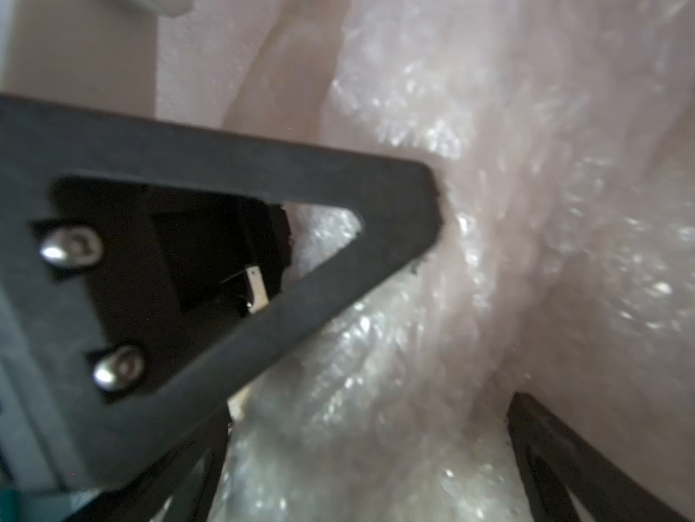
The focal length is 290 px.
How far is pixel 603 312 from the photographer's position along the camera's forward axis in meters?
0.08

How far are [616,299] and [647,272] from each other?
10 mm

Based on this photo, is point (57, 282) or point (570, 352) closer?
point (57, 282)

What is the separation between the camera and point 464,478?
0.10 m

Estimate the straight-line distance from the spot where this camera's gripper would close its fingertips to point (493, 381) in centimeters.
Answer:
4.6

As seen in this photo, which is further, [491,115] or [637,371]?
[637,371]

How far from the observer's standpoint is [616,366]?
82 mm

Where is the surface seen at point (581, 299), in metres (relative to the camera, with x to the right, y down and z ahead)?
(0.074, 0.011, 0.087)

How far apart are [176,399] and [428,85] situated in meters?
0.07

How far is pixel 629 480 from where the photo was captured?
0.195ft

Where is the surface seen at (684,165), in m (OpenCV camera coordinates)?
(0.091, -0.024, 0.073)

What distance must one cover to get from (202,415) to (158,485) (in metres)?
0.03

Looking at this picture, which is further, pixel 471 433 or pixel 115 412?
pixel 471 433

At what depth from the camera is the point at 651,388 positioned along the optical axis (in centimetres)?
7.7

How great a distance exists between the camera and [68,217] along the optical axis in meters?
0.05

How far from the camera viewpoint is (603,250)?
8.4 centimetres

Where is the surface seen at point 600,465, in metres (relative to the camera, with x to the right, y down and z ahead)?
(0.057, 0.043, 0.063)

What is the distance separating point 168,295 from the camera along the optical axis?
65 millimetres

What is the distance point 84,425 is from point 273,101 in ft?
0.57

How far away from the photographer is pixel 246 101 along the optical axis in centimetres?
19.8

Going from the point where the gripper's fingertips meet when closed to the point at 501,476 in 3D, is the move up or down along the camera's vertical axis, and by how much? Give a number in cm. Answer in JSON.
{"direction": "down", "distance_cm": 1.8}

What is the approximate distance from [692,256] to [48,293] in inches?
5.70

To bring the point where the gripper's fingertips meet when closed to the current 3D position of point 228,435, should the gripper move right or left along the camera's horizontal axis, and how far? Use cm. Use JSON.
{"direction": "left", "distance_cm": 4.6}

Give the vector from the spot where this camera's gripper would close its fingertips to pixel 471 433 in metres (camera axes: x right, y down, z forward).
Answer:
(0.037, 0.007, 0.006)

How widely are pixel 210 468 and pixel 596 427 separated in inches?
4.57
